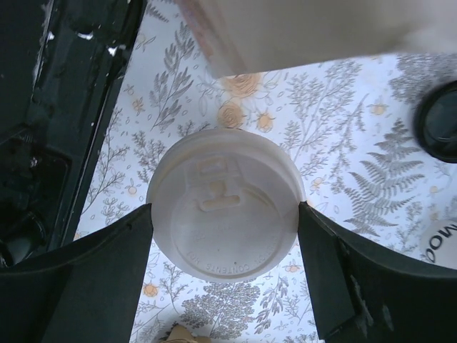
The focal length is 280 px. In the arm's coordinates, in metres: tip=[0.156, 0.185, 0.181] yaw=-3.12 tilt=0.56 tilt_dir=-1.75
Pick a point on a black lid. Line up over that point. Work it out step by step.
Black lid: pixel (435, 119)
Going straight down, the gripper lands at: (226, 210)
Error right in the image ≈ 0.255 m
Error up in the image ≈ 0.025 m
Image right, in the arm's axes = (cos(yaw), sin(yaw)) = (cos(-3.12), sin(-3.12)) = (-1.000, -0.022)
Image up, in the arm's axes = (-sin(yaw), cos(yaw)) = (0.022, -1.000)
Move = error right × image right + error up × image up = 0.255 × (-1.000, -0.022) + 0.025 × (0.022, -1.000) = (-0.254, -0.031) m
New position = tip + move = (0.156, 0.185) + (-0.254, -0.031) = (-0.098, 0.154) m
Distance to move = √((-0.254)² + (-0.031)²) = 0.256 m
Already lined up (within 0.02 m)? 0.256 ≥ 0.02, so no
